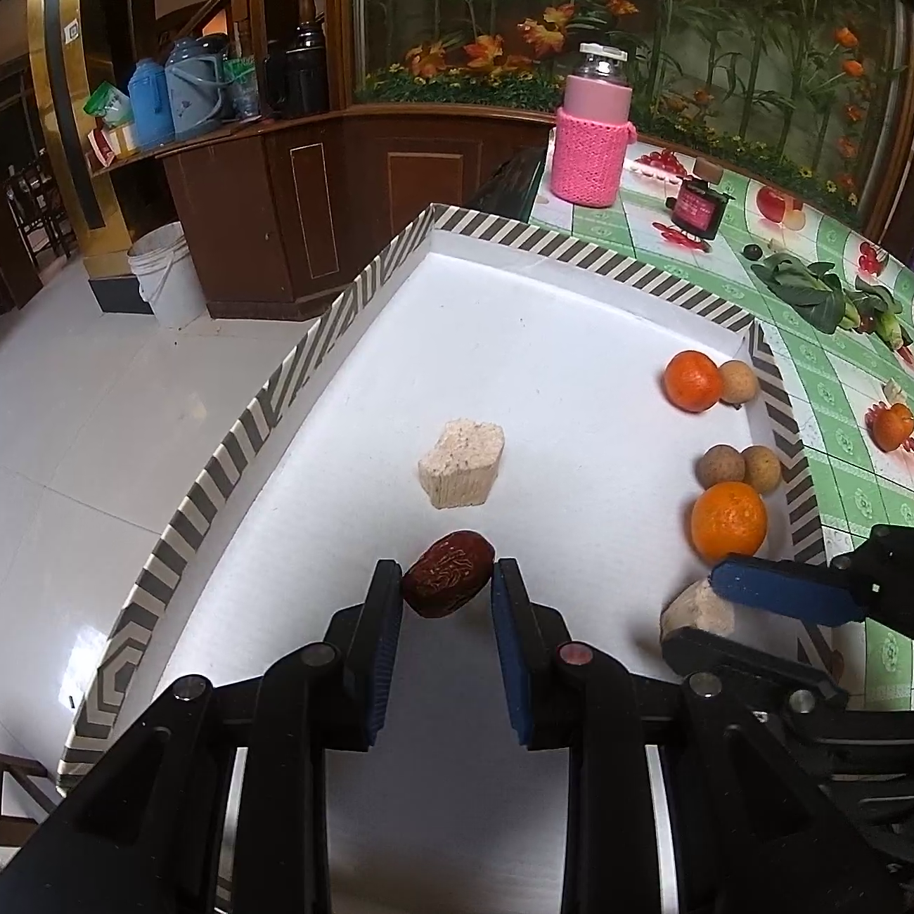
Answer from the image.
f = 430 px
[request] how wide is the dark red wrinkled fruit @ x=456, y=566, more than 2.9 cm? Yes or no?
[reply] no
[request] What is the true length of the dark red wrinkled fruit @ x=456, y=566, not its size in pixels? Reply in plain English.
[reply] Approximately 2.8 cm.
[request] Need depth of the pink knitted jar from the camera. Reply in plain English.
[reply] Looks like 33.8 cm.
